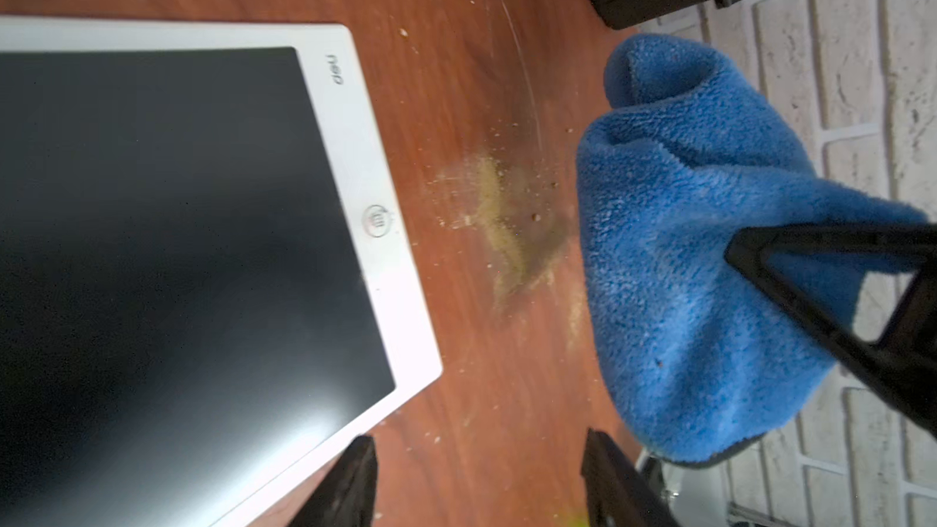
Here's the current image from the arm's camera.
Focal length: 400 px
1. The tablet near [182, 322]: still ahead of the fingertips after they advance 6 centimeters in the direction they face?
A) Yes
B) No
B
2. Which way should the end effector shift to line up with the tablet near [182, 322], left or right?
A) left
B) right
A
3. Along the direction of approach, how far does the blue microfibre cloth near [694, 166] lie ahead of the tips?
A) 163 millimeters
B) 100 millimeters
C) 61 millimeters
B
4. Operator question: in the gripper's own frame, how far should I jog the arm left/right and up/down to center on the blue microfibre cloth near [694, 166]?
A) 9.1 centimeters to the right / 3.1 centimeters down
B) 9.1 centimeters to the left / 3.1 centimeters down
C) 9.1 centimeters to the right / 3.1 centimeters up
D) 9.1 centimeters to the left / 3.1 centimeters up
C
